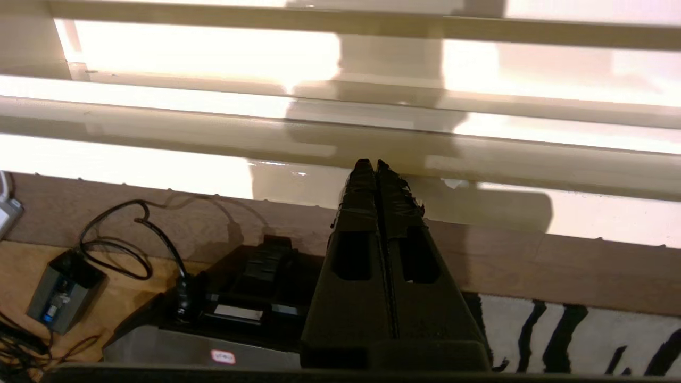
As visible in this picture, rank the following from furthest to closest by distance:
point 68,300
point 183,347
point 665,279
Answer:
point 68,300 > point 665,279 > point 183,347

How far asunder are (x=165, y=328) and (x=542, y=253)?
1.988 feet

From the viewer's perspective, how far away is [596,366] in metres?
0.671

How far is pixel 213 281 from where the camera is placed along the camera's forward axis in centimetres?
54.1

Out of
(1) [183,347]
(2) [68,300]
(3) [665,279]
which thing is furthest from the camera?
(2) [68,300]

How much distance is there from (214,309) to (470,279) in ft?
1.466

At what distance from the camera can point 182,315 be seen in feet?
1.562

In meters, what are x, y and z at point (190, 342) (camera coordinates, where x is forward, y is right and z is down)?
(0.454, -0.203, 0.199)

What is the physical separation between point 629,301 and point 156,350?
2.544 ft

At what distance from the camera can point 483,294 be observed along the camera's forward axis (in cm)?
65.1

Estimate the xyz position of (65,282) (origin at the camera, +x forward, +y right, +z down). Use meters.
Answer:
(0.727, -0.592, 0.192)

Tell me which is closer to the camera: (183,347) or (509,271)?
(183,347)

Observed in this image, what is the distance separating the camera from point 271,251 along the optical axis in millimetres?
636

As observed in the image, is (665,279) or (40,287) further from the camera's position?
(40,287)

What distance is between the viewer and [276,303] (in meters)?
0.515

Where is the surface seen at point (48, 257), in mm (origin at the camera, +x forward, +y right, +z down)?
(797, -690, 152)

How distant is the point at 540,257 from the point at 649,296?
202 mm

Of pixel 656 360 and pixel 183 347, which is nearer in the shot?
pixel 183 347

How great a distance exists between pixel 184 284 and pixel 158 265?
31.8 centimetres

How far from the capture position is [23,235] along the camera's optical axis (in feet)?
2.562

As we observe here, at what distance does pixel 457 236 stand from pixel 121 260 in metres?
0.712

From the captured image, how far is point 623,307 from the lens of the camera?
61.2cm

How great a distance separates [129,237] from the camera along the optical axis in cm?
73.0
